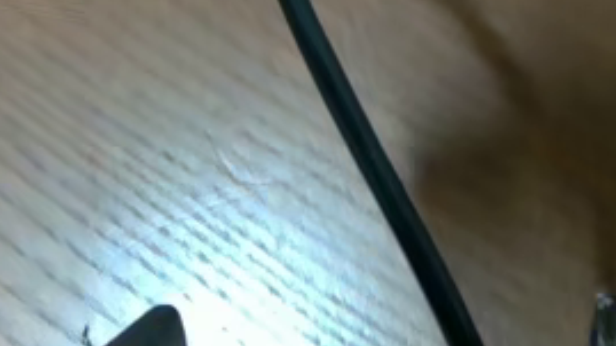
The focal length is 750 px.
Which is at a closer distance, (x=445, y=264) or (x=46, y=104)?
(x=445, y=264)

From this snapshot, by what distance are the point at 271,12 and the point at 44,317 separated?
0.08 meters

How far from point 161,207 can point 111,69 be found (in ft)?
0.10

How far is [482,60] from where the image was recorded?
0.462 feet

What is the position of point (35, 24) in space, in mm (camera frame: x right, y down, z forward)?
(-59, -33, 165)

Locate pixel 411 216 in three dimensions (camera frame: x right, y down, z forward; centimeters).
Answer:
(2.0, 0.8, 14.3)

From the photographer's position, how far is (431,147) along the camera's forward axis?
145mm

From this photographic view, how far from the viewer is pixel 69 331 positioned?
0.17 metres

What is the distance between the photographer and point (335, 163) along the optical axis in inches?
5.92

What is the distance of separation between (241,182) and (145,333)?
0.07 meters

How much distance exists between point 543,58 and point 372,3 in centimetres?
3.5

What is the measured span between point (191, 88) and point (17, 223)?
0.05m

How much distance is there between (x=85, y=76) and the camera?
0.535 feet

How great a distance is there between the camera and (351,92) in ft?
0.48

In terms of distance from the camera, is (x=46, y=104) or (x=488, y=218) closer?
(x=488, y=218)

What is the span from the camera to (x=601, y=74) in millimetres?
135

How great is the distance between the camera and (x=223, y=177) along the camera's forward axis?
15.7cm

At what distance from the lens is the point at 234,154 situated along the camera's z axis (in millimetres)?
156

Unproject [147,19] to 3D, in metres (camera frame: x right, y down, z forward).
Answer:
(-0.033, -0.033, 0.158)
